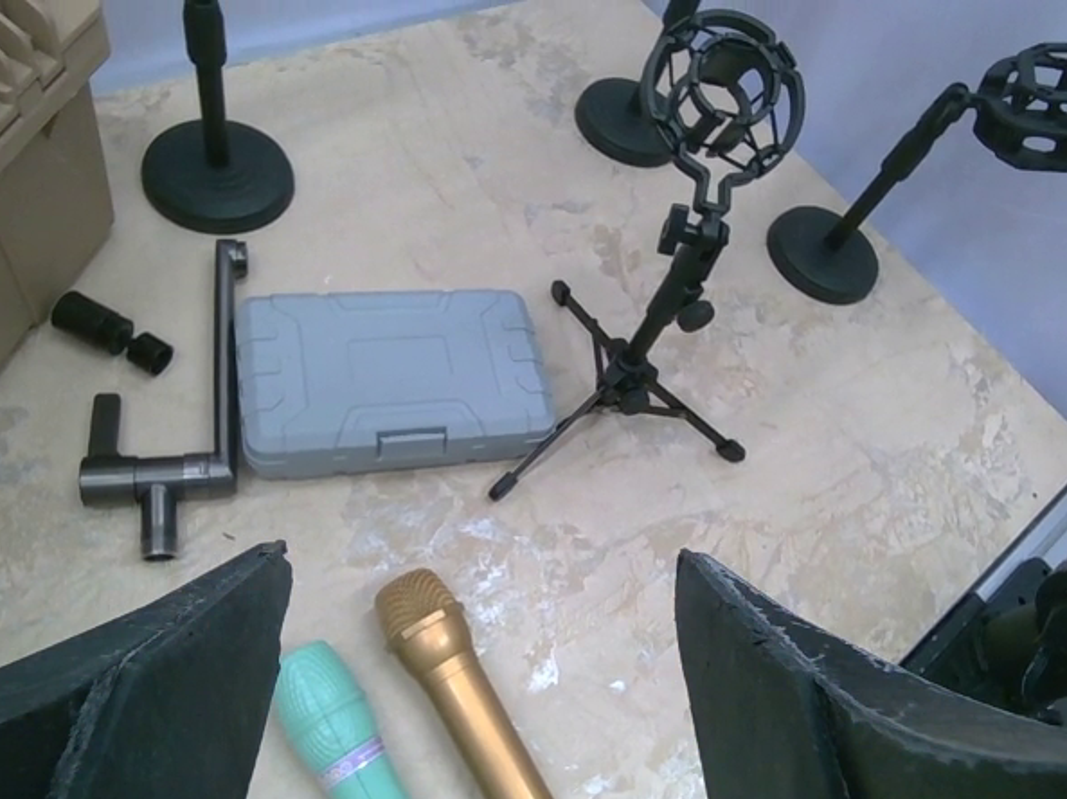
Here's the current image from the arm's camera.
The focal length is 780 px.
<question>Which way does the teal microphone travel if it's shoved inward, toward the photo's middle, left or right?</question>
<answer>right</answer>
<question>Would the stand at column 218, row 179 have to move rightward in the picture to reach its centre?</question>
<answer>yes</answer>
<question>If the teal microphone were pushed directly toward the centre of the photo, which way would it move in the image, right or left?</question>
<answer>right</answer>
